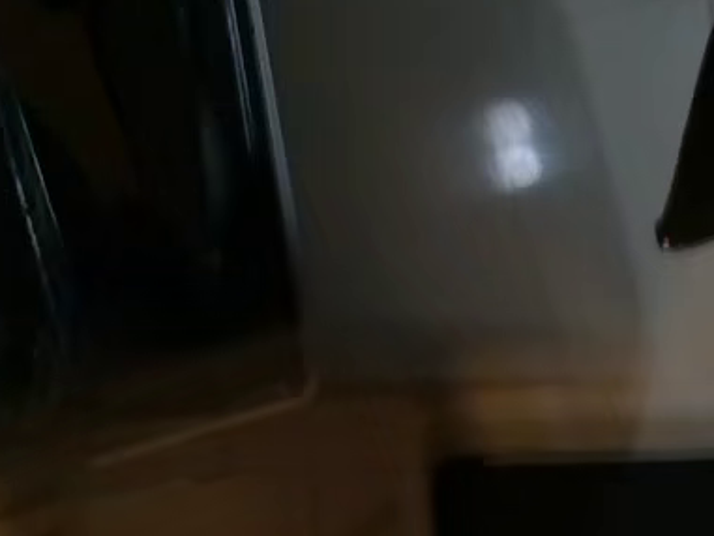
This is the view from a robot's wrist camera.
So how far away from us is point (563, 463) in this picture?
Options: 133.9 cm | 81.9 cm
81.9 cm
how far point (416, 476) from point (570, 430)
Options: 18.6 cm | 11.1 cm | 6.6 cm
18.6 cm
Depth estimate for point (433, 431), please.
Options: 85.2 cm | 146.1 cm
85.2 cm
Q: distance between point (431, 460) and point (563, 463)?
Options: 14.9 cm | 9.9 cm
14.9 cm
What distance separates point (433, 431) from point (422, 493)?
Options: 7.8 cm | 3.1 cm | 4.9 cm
7.8 cm
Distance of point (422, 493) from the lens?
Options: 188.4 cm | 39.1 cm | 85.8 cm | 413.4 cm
85.8 cm
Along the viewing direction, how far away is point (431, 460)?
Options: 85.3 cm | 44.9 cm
85.3 cm
